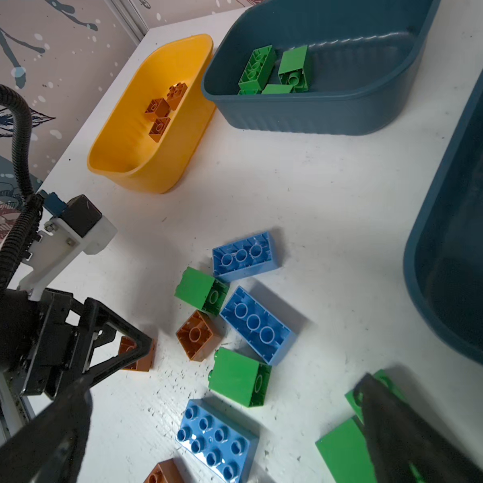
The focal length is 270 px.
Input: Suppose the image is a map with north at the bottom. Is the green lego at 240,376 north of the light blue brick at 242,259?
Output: yes
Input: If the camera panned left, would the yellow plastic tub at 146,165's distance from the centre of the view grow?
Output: no
